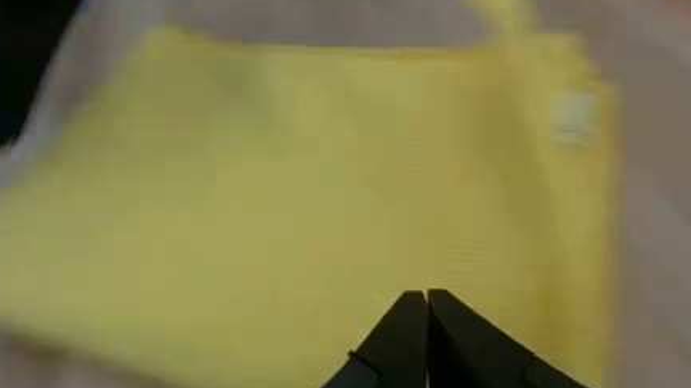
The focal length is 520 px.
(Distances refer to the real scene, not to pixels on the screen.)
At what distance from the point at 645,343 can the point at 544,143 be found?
0.07m

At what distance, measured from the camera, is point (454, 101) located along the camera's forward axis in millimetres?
187

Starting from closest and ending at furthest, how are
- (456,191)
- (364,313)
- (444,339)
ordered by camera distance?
(444,339) < (364,313) < (456,191)

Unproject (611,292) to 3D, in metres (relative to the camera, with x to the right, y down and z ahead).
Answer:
(0.071, 0.026, 0.133)

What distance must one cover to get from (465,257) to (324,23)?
157mm

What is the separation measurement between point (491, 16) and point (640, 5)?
6.2 centimetres

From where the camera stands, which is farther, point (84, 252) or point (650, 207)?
point (84, 252)

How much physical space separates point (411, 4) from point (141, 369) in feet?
0.65

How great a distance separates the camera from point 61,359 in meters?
0.15

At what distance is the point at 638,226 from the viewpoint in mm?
145

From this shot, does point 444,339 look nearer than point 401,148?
Yes

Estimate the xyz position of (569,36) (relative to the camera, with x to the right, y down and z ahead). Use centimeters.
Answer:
(9.2, -6.5, 21.2)

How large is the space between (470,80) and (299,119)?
6.5 centimetres

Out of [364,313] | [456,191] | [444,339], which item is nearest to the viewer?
[444,339]

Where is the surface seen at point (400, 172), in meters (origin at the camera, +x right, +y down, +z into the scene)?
(0.018, -0.007, 0.172)

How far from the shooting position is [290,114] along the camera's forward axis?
0.20 metres

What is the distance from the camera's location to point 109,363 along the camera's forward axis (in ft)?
0.49

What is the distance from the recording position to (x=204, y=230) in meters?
0.17

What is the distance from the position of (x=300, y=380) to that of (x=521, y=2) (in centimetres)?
19.3

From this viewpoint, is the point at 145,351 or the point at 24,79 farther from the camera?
the point at 24,79

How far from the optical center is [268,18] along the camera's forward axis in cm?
27.1

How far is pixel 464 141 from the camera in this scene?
0.17 m

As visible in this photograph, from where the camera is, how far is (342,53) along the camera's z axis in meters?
0.22
